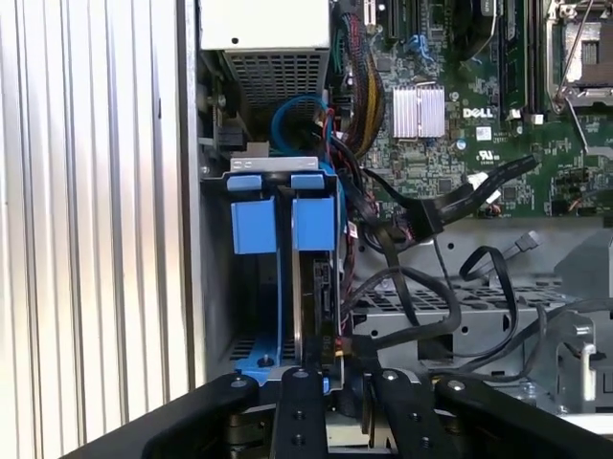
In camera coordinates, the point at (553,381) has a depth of 22 centimetres.
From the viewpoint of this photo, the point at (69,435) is 35 centimetres away.
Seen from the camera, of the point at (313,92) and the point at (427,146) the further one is the point at (427,146).
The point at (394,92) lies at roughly 32 centimetres from the camera.
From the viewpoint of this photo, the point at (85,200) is 34 centimetres away.
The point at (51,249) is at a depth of 35 centimetres.
